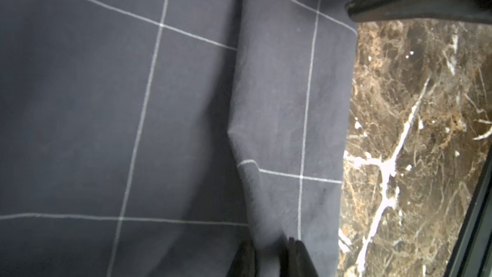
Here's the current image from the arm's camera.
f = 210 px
[INFO] gripper tip distance to the cloth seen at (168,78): 0.096 meters.
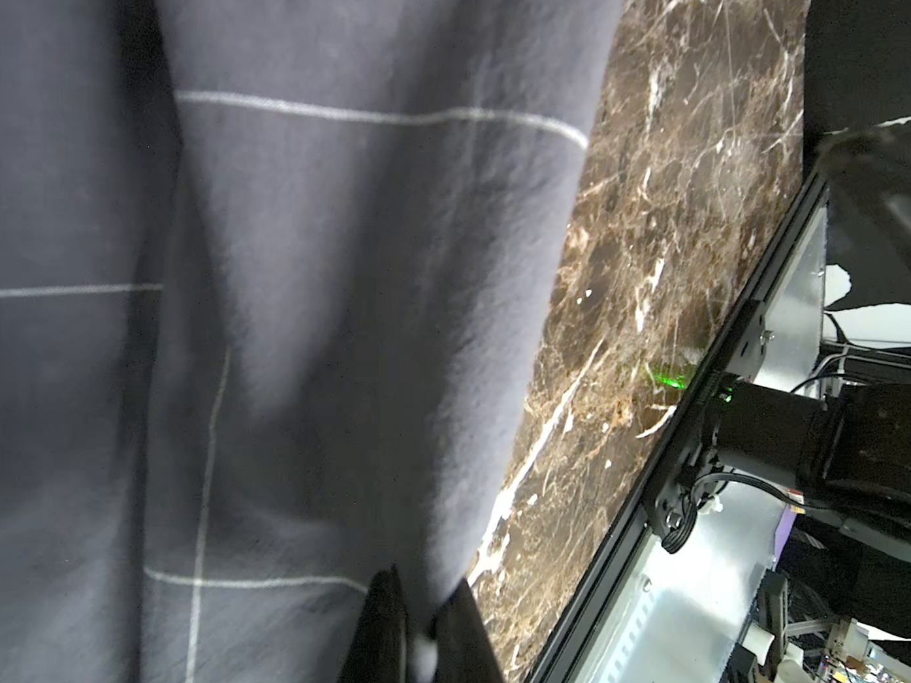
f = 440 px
[INFO] gripper tip distance to the cloth seen at (76,131): 0.111 meters.
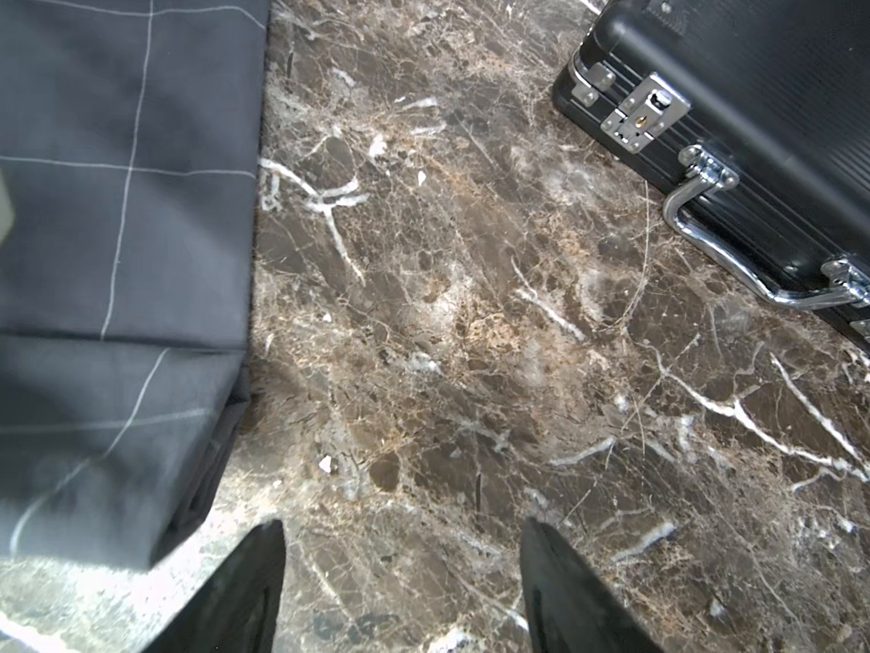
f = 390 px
[INFO] gripper tip distance to the fabric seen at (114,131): 0.230 meters.
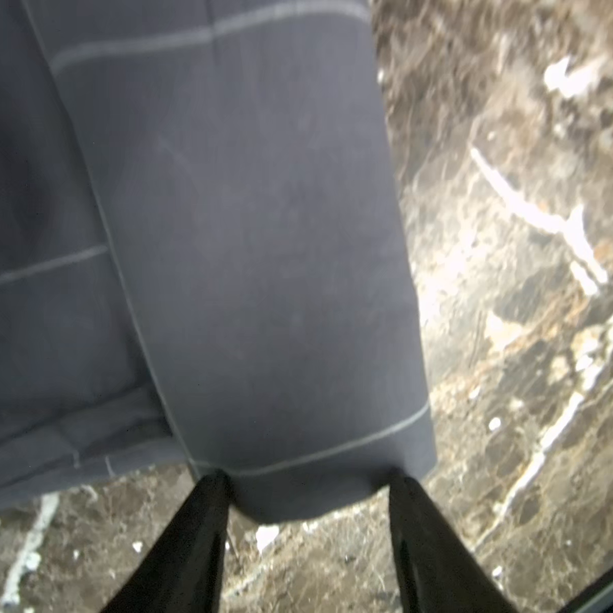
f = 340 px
[INFO] gripper tip distance to the fabric seen at (122,288): 0.076 meters.
